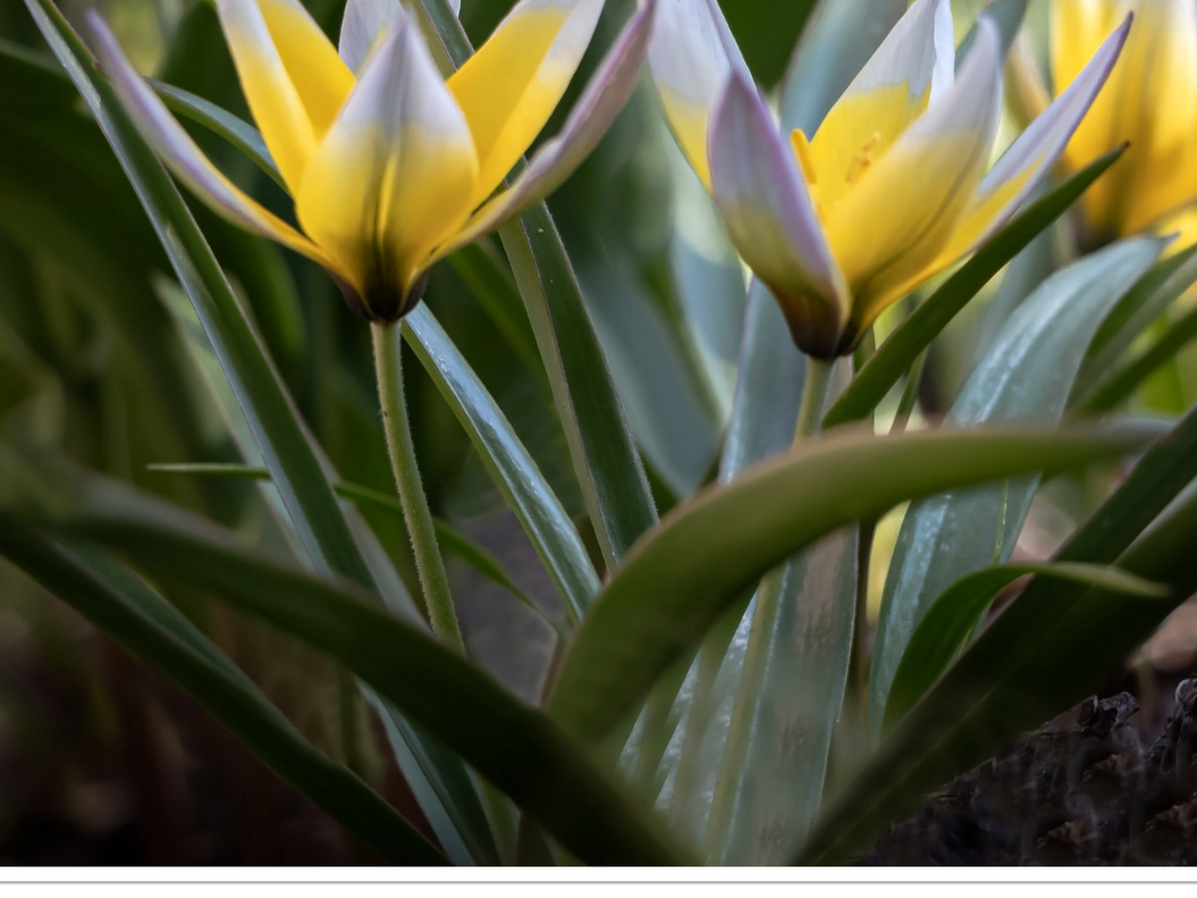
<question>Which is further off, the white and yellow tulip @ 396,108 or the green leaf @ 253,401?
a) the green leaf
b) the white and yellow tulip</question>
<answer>a</answer>
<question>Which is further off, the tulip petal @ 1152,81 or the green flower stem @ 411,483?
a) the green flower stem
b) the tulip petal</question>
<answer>b</answer>
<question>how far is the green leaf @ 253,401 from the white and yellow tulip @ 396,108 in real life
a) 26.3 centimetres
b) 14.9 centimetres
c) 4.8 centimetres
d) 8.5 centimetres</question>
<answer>c</answer>
